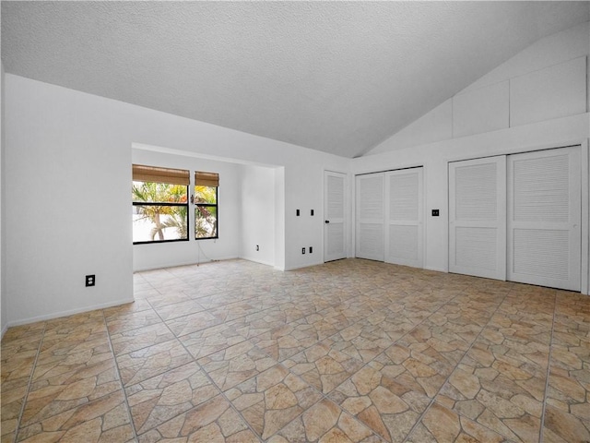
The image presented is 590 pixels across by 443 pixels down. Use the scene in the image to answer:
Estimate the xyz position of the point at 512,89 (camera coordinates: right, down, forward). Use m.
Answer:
(3.44, -2.09, 3.98)

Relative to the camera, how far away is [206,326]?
254 centimetres

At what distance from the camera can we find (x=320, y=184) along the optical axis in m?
5.51

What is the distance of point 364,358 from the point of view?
1.97m

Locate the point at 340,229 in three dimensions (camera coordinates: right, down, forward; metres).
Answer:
(1.09, 0.19, 5.98)

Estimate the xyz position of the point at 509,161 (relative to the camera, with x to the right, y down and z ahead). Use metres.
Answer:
(3.43, -0.95, 4.02)

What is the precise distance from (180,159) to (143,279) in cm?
257

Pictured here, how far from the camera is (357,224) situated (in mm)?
6102

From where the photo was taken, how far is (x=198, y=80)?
9.84ft

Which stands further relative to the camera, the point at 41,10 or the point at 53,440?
the point at 41,10

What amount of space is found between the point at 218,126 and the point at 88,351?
314 centimetres

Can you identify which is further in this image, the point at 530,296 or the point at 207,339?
the point at 530,296

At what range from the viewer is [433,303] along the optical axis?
3113mm

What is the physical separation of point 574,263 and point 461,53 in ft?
11.0

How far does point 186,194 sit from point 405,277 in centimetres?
475

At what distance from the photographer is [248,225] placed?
20.2ft

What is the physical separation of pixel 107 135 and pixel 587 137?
6137 millimetres

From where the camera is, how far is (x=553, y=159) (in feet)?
11.9

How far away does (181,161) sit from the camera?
5.42 metres

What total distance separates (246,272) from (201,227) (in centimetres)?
189

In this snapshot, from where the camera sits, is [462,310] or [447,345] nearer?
[447,345]

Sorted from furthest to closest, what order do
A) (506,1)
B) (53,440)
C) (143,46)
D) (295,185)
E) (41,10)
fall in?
(295,185) → (506,1) → (143,46) → (41,10) → (53,440)

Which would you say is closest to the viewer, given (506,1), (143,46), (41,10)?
(41,10)
